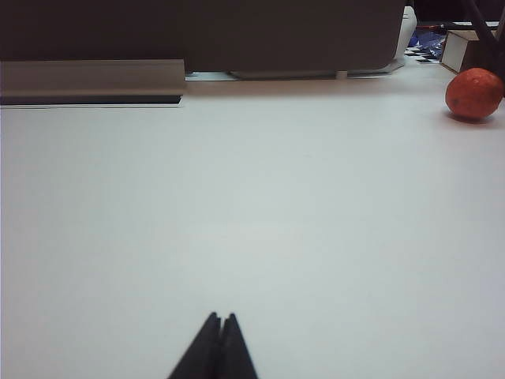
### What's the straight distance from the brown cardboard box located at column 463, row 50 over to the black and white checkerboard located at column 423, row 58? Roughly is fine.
about 14 cm

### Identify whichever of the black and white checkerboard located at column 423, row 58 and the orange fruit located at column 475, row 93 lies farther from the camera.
the black and white checkerboard

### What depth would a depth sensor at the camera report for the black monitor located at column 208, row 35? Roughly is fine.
about 69 cm

